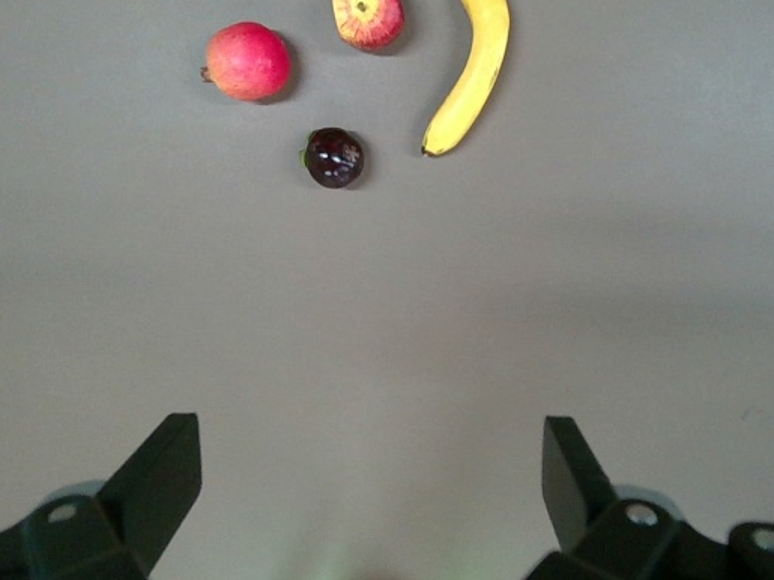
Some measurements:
Q1. The streaked red apple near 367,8 stays where it is. Does the plain pinkish-red round fruit near 247,57 need to be moved left or right to reach it?
A1. Right.

Q2. Is the plain pinkish-red round fruit near 247,57 too wide for the jaws at an opening of 5 in?
A2. Nope.

